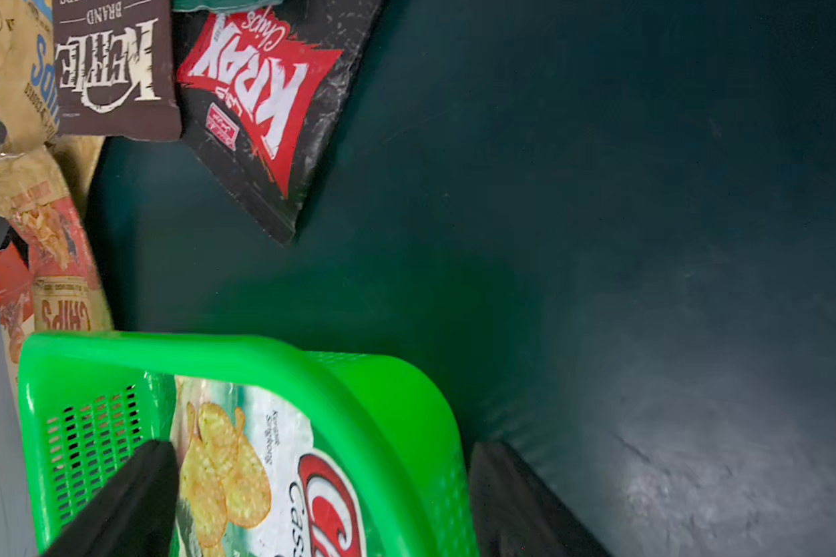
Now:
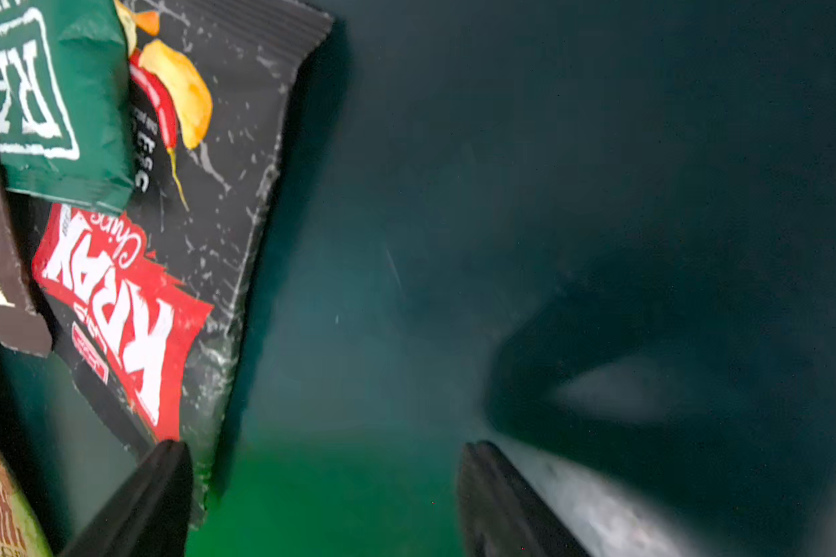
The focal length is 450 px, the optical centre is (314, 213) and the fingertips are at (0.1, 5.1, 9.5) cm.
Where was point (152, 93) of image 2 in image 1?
out of view
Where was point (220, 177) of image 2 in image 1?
out of view
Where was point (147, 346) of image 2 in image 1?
[279, 98]
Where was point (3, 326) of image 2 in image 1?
[136, 126]
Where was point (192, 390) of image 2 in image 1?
[312, 118]
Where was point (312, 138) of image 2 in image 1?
out of view
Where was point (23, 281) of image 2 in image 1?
[171, 80]
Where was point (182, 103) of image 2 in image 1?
out of view
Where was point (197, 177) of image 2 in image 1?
out of view
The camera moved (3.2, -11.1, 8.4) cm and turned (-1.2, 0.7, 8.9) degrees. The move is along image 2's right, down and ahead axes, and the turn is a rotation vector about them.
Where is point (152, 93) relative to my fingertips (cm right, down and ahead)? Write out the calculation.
Same point in image 1: out of view, so can't triangulate
Estimated depth ≈ 14.9 cm
Right of the camera ≈ -5.4 cm
Down from the camera ≈ -3.7 cm
From the fingertips = (right, down, depth) - fingertips = (-5.4, -3.7, 14.9) - (0.1, 5.1, 9.5) = (-5.5, -8.8, 5.4) cm
Between the fingers? no
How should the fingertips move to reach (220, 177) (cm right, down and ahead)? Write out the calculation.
Same point in image 1: out of view, so can't triangulate
Estimated depth ≈ 13.6 cm
Right of the camera = (x - centre x) · depth / focal length = (220 - 314) · 13.6 / 450 = -2.8 cm
Down from the camera = (y - centre y) · depth / focal length = (177 - 213) · 13.6 / 450 = -1.1 cm
From the fingertips = (right, down, depth) - fingertips = (-2.8, -1.1, 13.6) - (0.1, 5.1, 9.5) = (-2.9, -6.2, 4.1) cm
Between the fingers? no
